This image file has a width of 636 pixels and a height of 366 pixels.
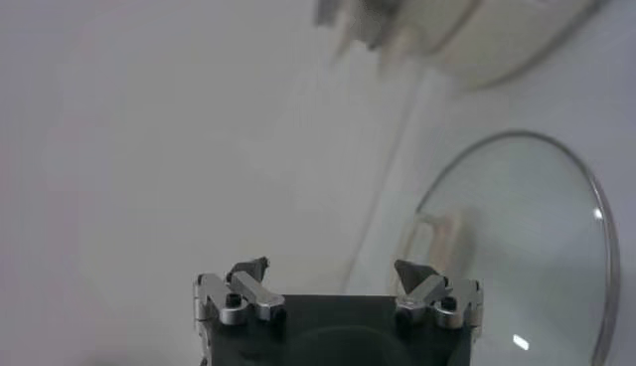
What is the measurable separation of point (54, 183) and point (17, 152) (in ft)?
0.253

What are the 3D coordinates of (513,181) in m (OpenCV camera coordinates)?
(0.166, -0.003, 0.278)

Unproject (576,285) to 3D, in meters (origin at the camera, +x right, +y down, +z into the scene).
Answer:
(0.163, 0.064, 0.205)

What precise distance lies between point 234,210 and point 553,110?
51.5cm

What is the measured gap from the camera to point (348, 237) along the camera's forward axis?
64.5cm

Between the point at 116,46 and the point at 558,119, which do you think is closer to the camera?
the point at 558,119

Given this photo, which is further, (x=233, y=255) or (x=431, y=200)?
(x=233, y=255)

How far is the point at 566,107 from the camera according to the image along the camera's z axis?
0.243 m

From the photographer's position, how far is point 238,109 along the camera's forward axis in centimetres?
61.2

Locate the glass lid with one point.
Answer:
(527, 249)

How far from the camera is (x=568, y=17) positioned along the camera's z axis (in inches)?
10.31

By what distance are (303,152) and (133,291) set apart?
413mm

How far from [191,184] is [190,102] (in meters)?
0.151

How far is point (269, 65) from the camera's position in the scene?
61.4cm

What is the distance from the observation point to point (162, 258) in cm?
61.2

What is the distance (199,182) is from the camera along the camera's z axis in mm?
612

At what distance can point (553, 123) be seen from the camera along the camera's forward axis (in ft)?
0.825

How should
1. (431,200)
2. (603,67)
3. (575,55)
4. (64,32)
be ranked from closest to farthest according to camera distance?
(603,67) → (575,55) → (431,200) → (64,32)
